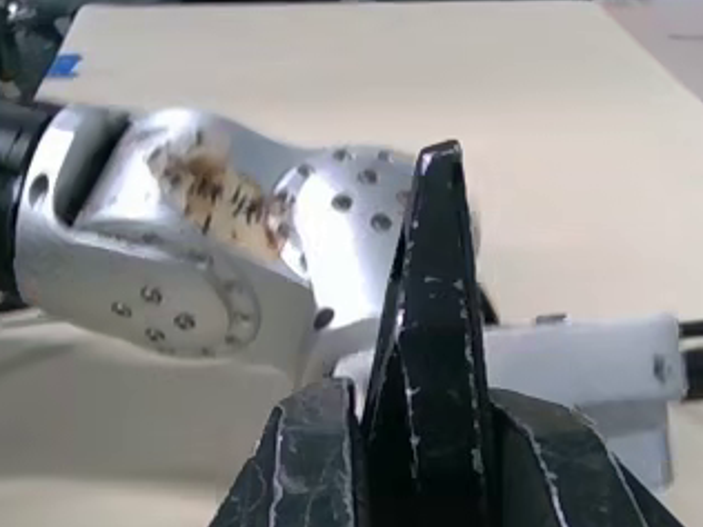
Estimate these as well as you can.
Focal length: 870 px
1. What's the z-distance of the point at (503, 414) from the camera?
Around 0.086 meters.
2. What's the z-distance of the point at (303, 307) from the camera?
Around 0.220 meters.
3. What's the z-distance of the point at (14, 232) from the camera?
Around 0.223 meters.
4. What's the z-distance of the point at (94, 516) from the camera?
Around 0.254 meters.
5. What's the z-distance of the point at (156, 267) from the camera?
Around 0.215 meters.
